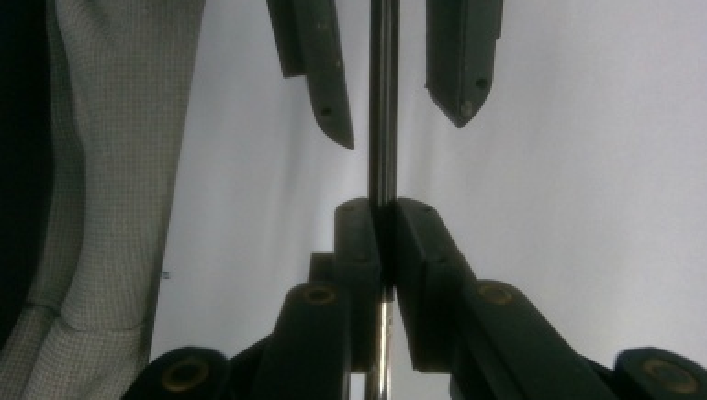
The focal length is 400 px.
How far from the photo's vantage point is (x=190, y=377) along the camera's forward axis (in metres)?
0.054

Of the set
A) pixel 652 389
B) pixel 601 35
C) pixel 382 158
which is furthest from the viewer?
pixel 601 35

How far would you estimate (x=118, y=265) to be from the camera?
213mm

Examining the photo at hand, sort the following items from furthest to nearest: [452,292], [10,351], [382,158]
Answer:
[10,351] → [382,158] → [452,292]

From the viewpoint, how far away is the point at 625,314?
0.643ft

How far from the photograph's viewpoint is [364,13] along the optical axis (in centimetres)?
16.9

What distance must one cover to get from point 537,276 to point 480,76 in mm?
121

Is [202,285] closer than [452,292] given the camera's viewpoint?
No

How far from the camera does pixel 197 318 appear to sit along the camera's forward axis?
6.47 inches

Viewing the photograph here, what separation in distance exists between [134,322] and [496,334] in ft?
0.761

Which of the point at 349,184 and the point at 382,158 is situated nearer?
the point at 382,158

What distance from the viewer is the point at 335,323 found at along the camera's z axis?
0.199ft

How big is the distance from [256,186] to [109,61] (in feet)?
0.366

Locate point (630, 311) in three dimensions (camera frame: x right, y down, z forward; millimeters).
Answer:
(136, 54, 196)

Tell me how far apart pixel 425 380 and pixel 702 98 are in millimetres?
190

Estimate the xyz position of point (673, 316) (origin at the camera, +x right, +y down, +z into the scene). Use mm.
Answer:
(159, 58, 200)

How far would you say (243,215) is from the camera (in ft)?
0.541

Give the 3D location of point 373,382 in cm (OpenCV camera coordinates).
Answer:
(0.5, 4.3, 9.3)

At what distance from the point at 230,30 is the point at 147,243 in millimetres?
122

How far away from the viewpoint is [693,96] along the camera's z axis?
0.196m

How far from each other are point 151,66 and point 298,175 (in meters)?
0.102

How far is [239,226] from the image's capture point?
0.165 m

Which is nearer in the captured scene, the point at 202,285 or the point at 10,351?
the point at 202,285
